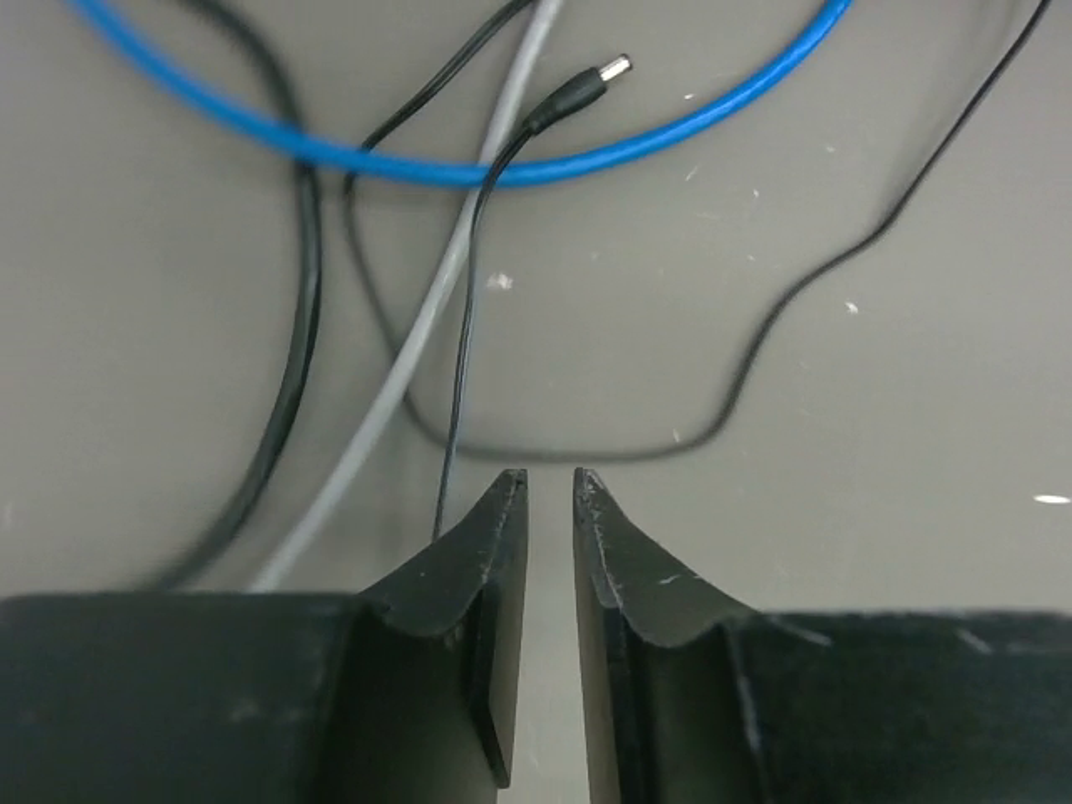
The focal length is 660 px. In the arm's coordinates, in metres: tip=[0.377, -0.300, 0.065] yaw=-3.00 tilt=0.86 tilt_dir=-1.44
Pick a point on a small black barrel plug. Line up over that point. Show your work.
Small black barrel plug: at (595, 81)
Spot straight below the gripper: (548, 465)
Gap right in the image ≈ 0.013 m
Gap up in the image ≈ 0.110 m
Image right, in the arm's axes = (cos(yaw), sin(yaw)) = (cos(-3.00), sin(-3.00)) = (-0.990, -0.141)
Image up, in the arm's axes = (-sin(yaw), cos(yaw)) = (0.141, -0.990)
Move = gap right * image right + gap up * image up = 0.013 * (-0.990, -0.141) + 0.110 * (0.141, -0.990) = (0.003, -0.111) m
New position = tip + move = (0.377, -0.300) + (0.003, -0.111) = (0.380, -0.411) m
Length of the move = sqrt(0.003^2 + (-0.111)^2) = 0.111 m
Lined up before moving (within 0.02 m)? 0.111 >= 0.02, so no
